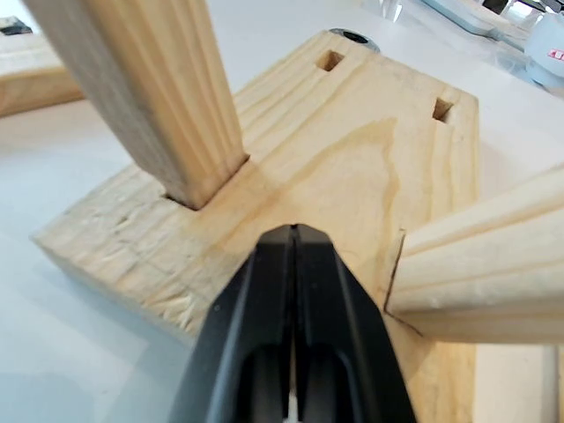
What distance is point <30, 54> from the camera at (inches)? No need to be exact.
6 in.
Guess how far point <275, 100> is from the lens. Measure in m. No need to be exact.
0.15 m.
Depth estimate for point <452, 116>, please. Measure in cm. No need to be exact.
18 cm.
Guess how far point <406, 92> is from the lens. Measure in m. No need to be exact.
0.18 m.
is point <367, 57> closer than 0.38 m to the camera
Yes.
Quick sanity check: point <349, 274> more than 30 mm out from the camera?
Yes.
